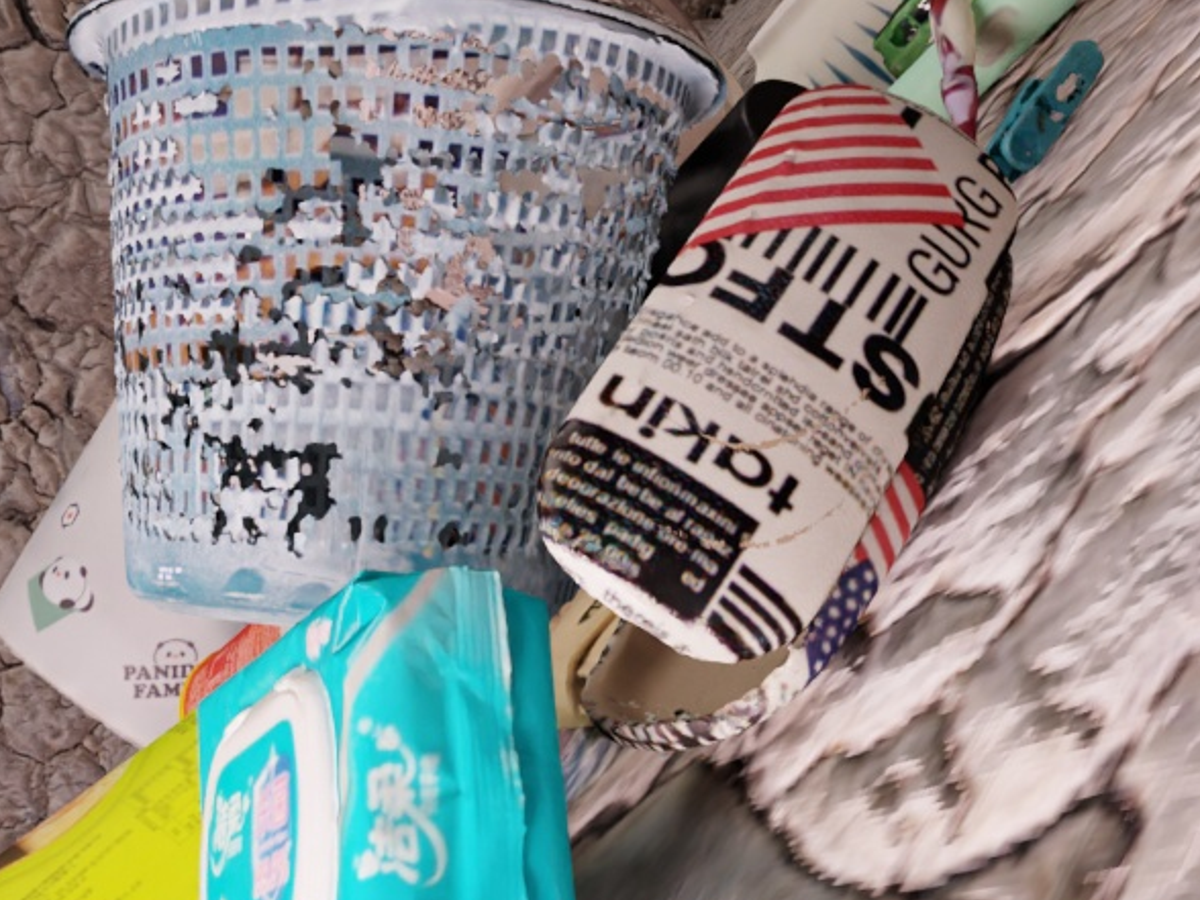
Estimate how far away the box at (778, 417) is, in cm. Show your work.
Endpoints: (955, 127), (568, 728)
True size: about 15.9 cm
Size in the image = sqrt((955 - 568)^2 + (728 - 127)^2) = 715 px
Focal length: about 1870 px
Depth = focal length * true size / size in the image = 1870 * 15.9 / 715 = 41.6 cm
